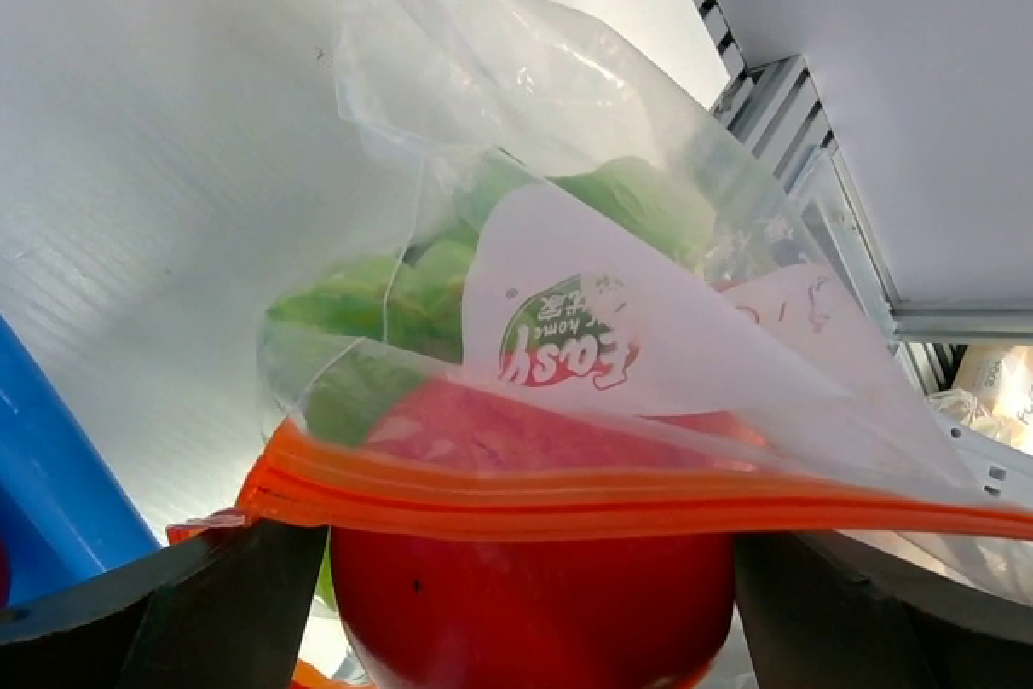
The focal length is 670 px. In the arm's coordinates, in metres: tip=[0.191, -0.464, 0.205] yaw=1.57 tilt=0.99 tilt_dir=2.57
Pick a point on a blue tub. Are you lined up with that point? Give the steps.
Blue tub: pixel (36, 488)
Going straight down, the gripper lands at: (525, 496)
Error right in the image ≈ -0.085 m
Error up in the image ≈ 0.001 m
Image right, in the arm's axes = (cos(yaw), sin(yaw)) = (cos(1.57), sin(1.57)) = (0.001, 1.000)
Image up, in the arm's axes = (-sin(yaw), cos(yaw)) = (-1.000, 0.001)
Move = error right · image right + error up · image up = -0.085 · (0.001, 1.000) + 0.001 · (-1.000, 0.001) = (-0.001, -0.085) m
Goal = tip + move = (0.191, -0.464) + (-0.001, -0.085) = (0.190, -0.549) m
Length of the move = √((-0.001)² + (-0.085)²) = 0.085 m
Lined up (within 0.02 m)? 0.085 ≥ 0.02, so no
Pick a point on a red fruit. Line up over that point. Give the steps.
Red fruit: pixel (532, 642)
Going straight down, the gripper lands at: (525, 496)
Error right in the image ≈ -0.030 m
Error up in the image ≈ -0.011 m
Image right, in the arm's axes = (cos(yaw), sin(yaw)) = (cos(1.57), sin(1.57)) = (0.001, 1.000)
Image up, in the arm's axes = (-sin(yaw), cos(yaw)) = (-1.000, 0.001)
Move = error right · image right + error up · image up = -0.030 · (0.001, 1.000) + (-0.011) · (-1.000, 0.001) = (0.011, -0.030) m
Goal = tip + move = (0.191, -0.464) + (0.011, -0.030) = (0.202, -0.494) m
Length of the move = √(0.011² + (-0.030)²) = 0.032 m
Lined up to begin with (within 0.02 m)? 0.032 ≥ 0.02, so no
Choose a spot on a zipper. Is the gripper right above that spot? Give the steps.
Zipper: pixel (669, 505)
Going straight down, the gripper lands at: (525, 496)
Error right in the image ≈ -0.017 m (measured in the arm's xy plane; from this camera angle, the point appears right of the landing spot)
Error up in the image ≈ 0.011 m
Image right, in the arm's axes = (cos(yaw), sin(yaw)) = (cos(1.57), sin(1.57)) = (0.001, 1.000)
Image up, in the arm's axes = (-sin(yaw), cos(yaw)) = (-1.000, 0.001)
Move = error right · image right + error up · image up = -0.017 · (0.001, 1.000) + 0.011 · (-1.000, 0.001) = (-0.011, -0.017) m
Goal = tip + move = (0.191, -0.464) + (-0.011, -0.017) = (0.180, -0.481) m
Length of the move = √((-0.011)² + (-0.017)²) = 0.02025 m
Lined up (within 0.02 m)? 0.02025 ≥ 0.02, so no
